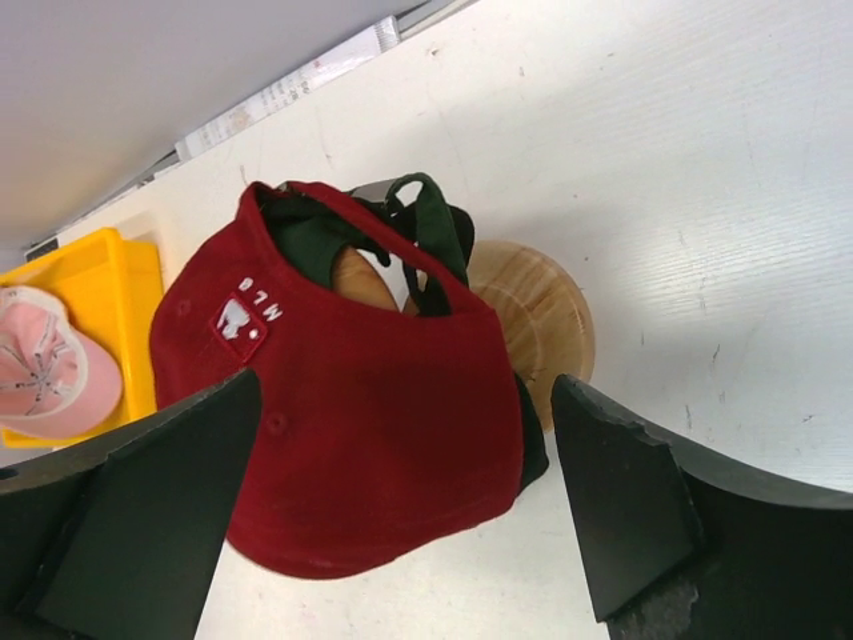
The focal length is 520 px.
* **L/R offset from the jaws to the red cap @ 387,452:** left: 0.8 cm
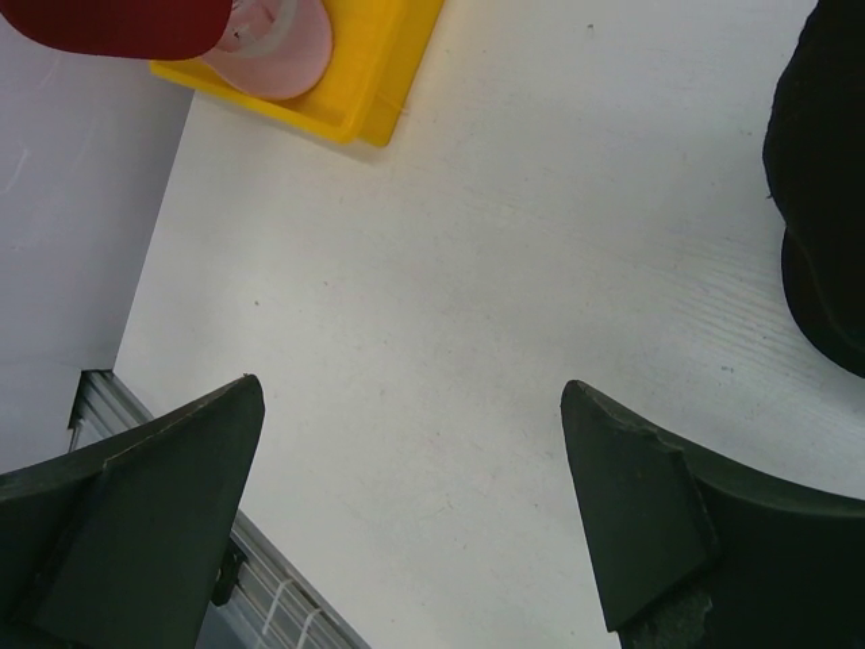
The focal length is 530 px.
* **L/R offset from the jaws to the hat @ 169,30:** left: 20.2 cm
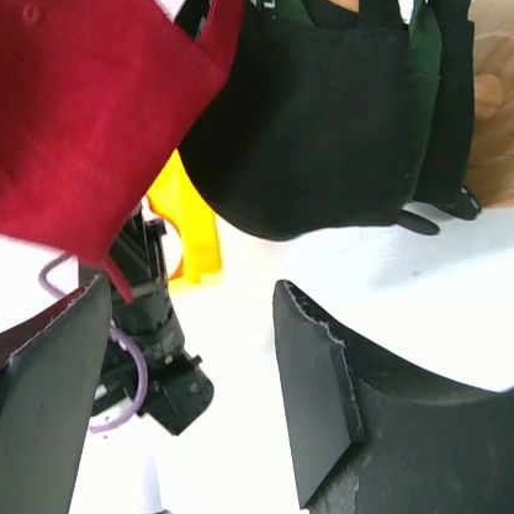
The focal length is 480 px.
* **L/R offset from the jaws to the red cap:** left: 6.2 cm
